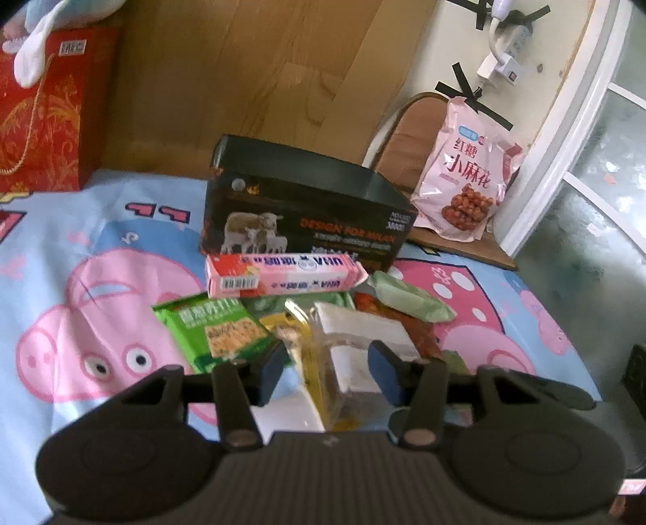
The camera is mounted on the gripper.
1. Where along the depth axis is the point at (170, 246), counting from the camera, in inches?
Looks like 9.7 inches.
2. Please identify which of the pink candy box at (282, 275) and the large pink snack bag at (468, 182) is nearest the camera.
The pink candy box.
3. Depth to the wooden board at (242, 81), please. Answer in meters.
Roughly 0.330 meters from the viewpoint.
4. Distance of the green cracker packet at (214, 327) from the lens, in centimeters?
The depth is 18.0 centimeters.
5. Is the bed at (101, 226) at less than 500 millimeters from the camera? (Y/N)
Y
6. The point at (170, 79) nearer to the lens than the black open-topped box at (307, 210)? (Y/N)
N
